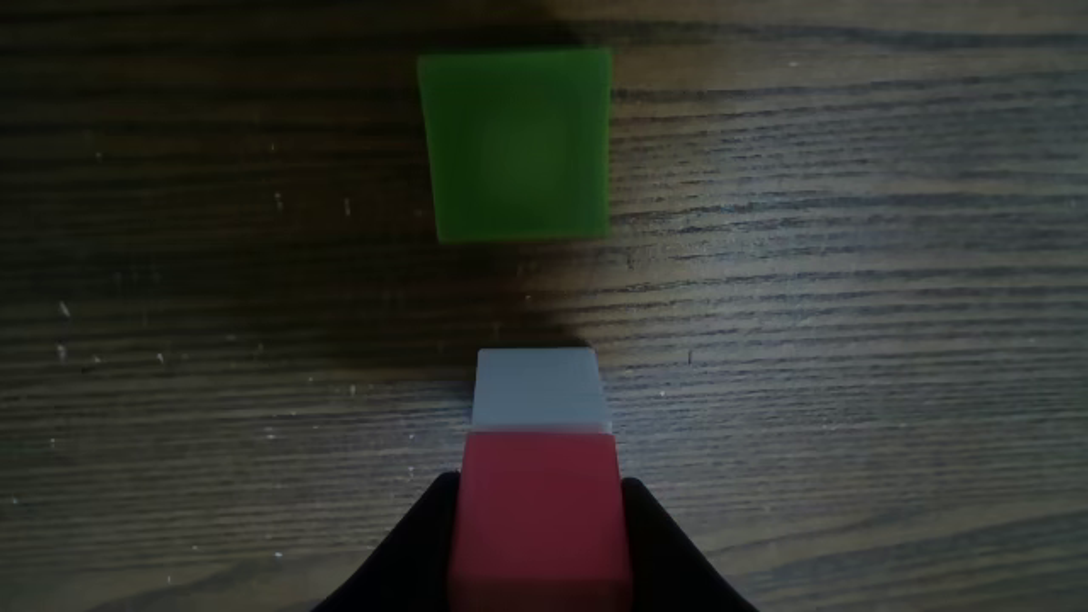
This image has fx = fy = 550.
Q: From this photo, how wide is the green cube at x=515, y=102? Reply in plain English.
A: 25 millimetres
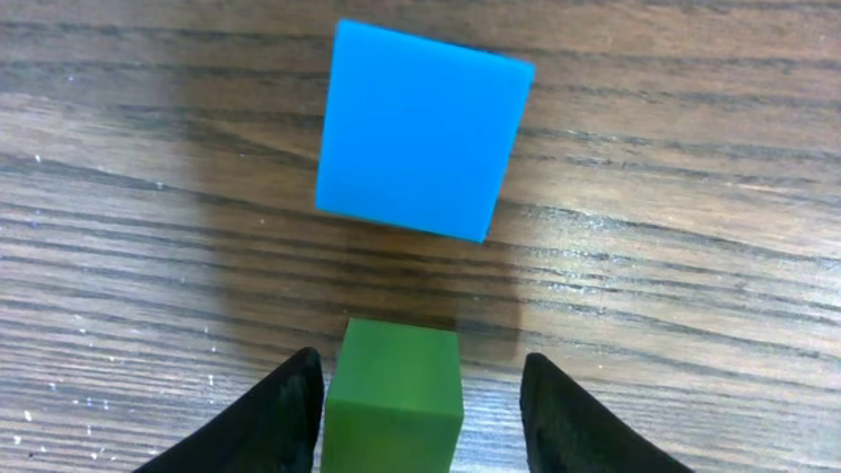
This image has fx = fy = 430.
Q: From this photo, how wide is the blue cube at x=427, y=97? Reply in plain English.
A: 26 millimetres
